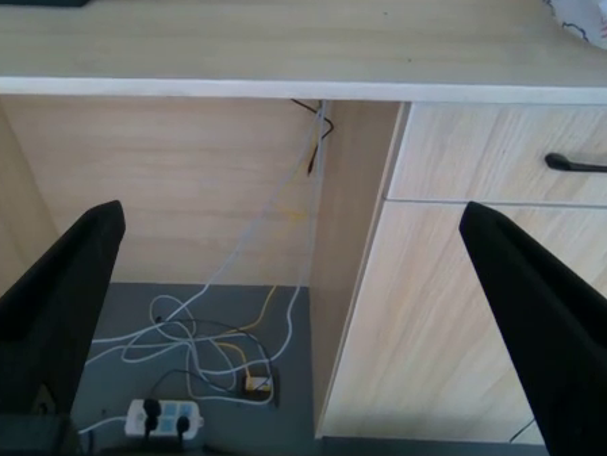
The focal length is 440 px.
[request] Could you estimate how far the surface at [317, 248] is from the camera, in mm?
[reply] 1148
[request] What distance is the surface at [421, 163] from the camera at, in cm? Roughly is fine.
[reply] 49
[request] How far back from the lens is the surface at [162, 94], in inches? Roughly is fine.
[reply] 16
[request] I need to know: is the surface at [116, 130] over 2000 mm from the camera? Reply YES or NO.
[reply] NO
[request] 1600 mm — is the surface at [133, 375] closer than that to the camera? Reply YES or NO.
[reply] YES
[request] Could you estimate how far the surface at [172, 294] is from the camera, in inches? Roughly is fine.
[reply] 52
